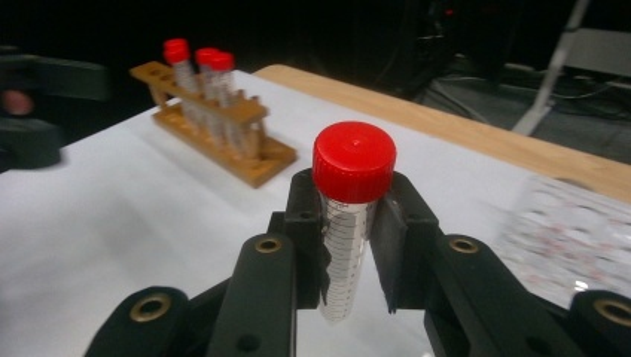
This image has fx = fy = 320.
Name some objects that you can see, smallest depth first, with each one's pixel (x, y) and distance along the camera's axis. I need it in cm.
1. clear plastic tray: [561, 240]; 19.5 cm
2. wooden test tube rack: [265, 156]; 37.4 cm

